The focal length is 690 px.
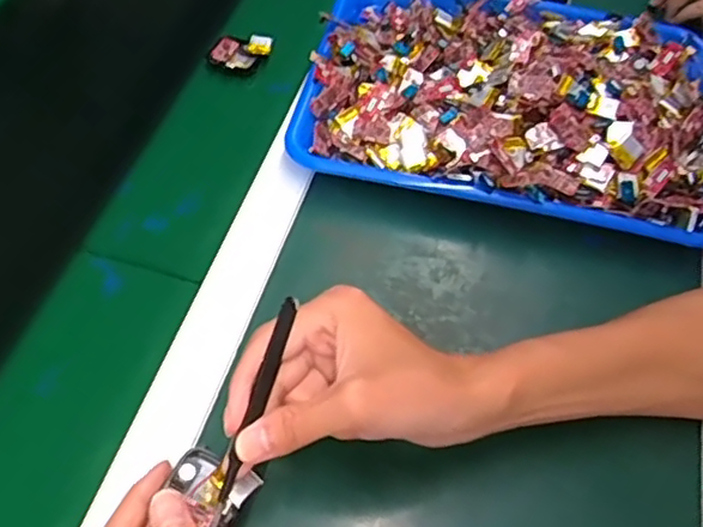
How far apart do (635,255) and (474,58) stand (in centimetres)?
21.1

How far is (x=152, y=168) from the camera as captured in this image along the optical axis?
0.54 m

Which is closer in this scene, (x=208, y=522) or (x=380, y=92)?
(x=208, y=522)

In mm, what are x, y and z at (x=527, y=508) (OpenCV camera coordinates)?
(102, 142, 401)

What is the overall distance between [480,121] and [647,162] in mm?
120

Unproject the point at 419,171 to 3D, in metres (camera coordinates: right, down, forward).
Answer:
(0.050, -0.067, 0.509)

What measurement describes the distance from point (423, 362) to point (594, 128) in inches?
9.49

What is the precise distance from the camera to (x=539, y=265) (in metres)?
0.50

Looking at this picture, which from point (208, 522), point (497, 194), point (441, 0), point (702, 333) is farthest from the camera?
point (441, 0)

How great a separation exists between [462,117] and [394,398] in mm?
269

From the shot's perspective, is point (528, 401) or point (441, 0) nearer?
point (528, 401)

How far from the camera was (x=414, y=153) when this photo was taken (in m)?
0.51

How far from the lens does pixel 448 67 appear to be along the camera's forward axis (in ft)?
1.88

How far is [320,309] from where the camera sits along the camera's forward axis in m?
0.36

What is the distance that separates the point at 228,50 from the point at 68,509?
1.270ft

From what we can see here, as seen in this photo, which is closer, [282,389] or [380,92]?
[282,389]

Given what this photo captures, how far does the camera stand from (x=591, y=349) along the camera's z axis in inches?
14.95

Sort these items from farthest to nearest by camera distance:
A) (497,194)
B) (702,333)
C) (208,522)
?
(497,194), (702,333), (208,522)

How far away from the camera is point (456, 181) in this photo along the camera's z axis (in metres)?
0.50

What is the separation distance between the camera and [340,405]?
0.33 metres

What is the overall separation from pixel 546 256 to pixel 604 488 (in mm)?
163

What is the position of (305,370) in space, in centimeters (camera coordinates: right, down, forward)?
(-2.5, 5.8, 37.4)

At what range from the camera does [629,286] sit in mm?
494
